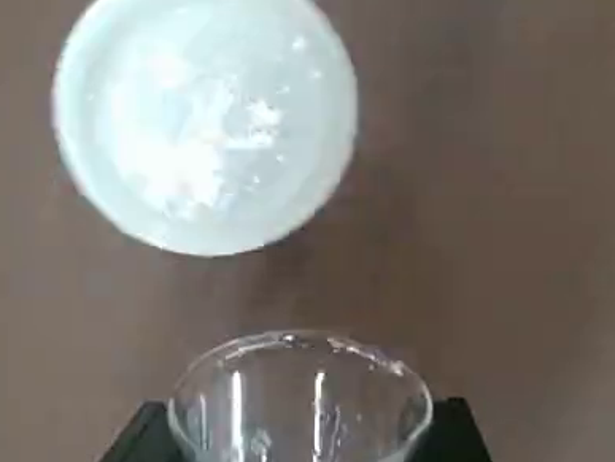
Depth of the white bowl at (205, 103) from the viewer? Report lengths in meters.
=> 0.267
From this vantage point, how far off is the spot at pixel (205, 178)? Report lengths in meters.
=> 0.266
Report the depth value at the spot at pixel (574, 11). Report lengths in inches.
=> 11.9
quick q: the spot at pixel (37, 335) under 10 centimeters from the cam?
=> nope
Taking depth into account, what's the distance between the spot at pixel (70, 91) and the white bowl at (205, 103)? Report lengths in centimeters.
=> 5.3
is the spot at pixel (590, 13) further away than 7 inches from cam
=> yep
